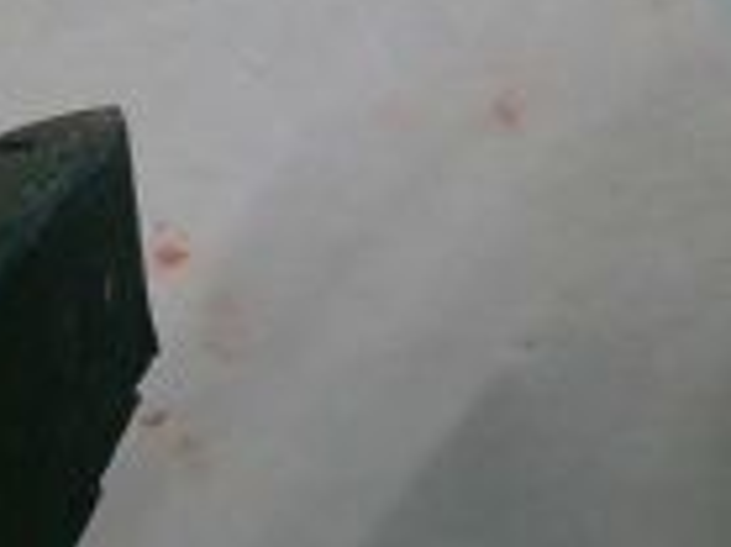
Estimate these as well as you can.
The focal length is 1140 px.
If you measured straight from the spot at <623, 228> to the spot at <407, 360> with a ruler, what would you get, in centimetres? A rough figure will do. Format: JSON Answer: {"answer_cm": 3}
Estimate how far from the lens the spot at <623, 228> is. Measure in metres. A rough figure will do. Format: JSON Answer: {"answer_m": 0.13}
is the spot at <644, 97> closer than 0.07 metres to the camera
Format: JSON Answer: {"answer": false}
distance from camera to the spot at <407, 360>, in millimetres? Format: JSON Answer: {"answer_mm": 130}
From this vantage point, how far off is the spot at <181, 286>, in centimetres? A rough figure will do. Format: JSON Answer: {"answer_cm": 14}
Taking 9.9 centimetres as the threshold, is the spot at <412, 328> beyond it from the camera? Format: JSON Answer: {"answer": true}
